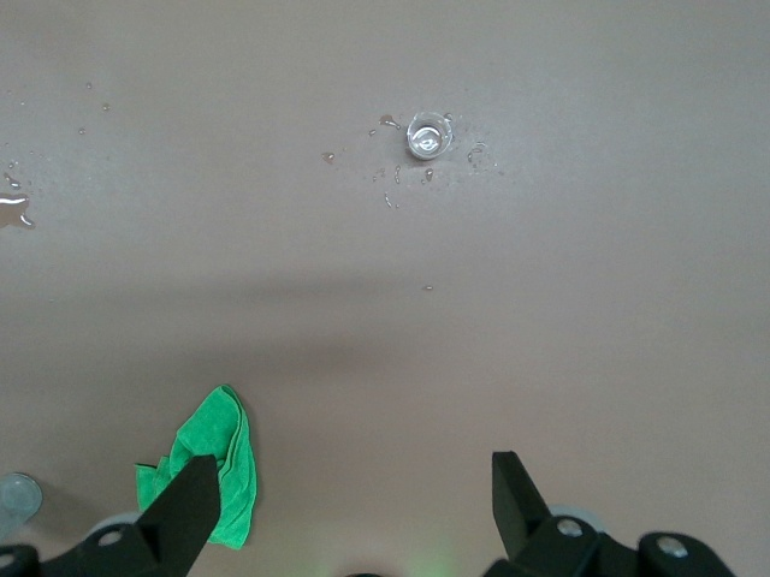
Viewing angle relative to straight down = 10 deg
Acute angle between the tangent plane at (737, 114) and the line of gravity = 90 deg
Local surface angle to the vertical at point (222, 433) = 78 deg
